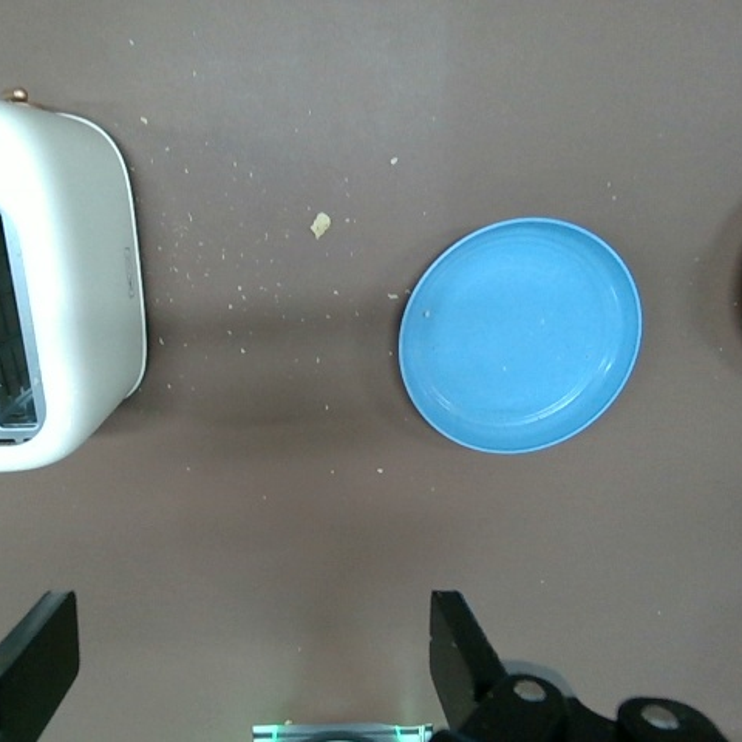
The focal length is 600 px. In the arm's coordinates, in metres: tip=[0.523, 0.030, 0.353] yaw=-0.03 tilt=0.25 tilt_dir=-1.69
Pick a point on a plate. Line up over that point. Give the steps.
Plate: at (521, 331)
Going straight down, the gripper lands at: (291, 309)
Error right in the picture ≈ 0.196 m
Error up in the picture ≈ -0.020 m
Picture right, in the arm's axes = (cos(yaw), sin(yaw)) = (cos(-0.03), sin(-0.03)) = (1.000, -0.030)
Picture up, in the arm's axes = (-sin(yaw), cos(yaw)) = (0.030, 1.000)
Move = error right × picture right + error up × picture up = 0.196 × (1.000, -0.030) + (-0.020) × (0.030, 1.000) = (0.195, -0.026) m
Goal = tip + move = (0.523, 0.030) + (0.195, -0.026) = (0.718, 0.004) m
Distance to move = √(0.195² + (-0.026)²) = 0.197 m
Lined up to begin with (within 0.02 m)? 0.197 ≥ 0.02, so no
